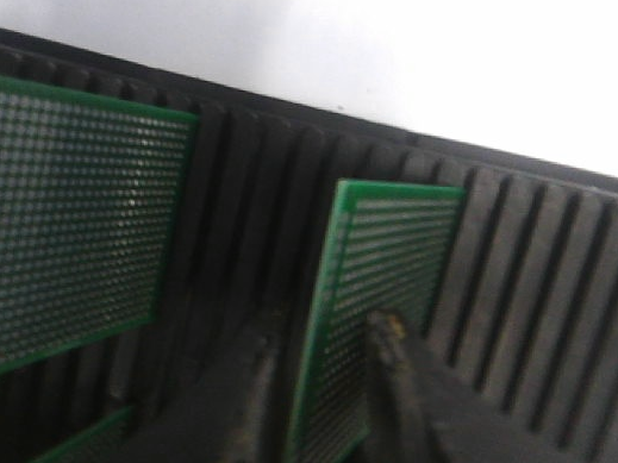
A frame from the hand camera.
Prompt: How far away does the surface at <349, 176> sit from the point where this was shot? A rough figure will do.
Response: approximately 16 cm

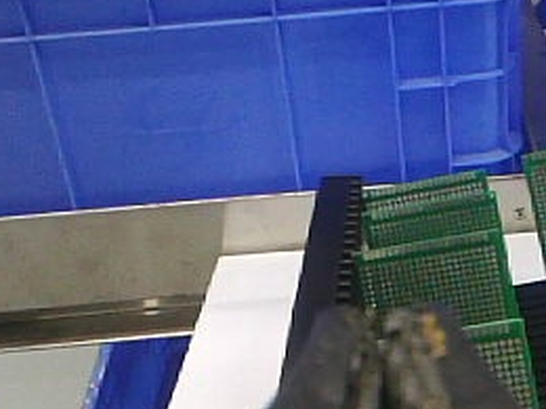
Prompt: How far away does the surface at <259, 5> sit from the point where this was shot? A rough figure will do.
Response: approximately 57 cm

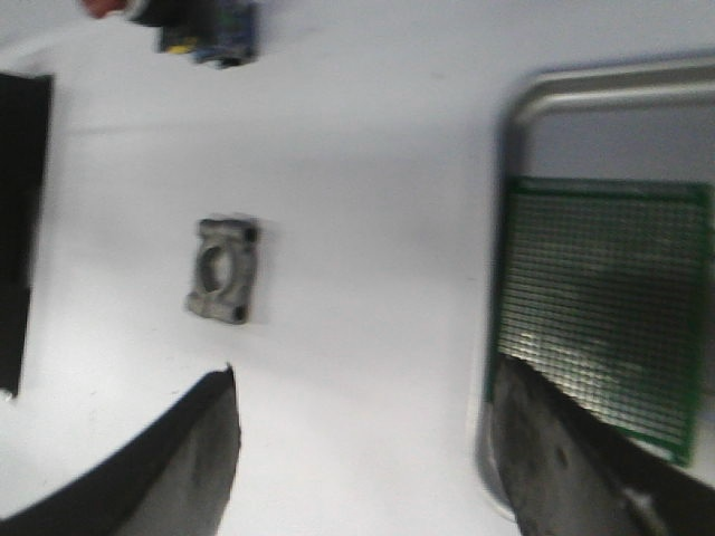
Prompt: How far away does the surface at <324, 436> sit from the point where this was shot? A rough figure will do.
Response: approximately 25 cm

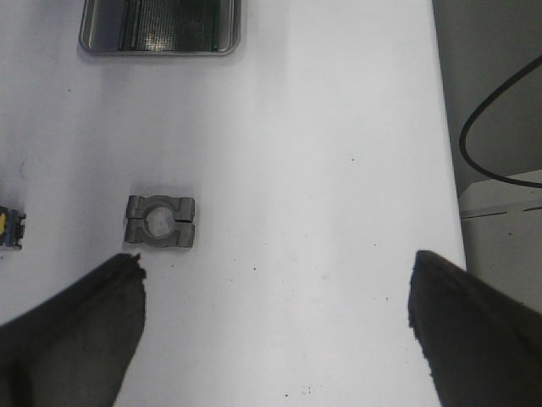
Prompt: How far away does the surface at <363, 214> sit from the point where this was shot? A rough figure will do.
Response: approximately 34 cm

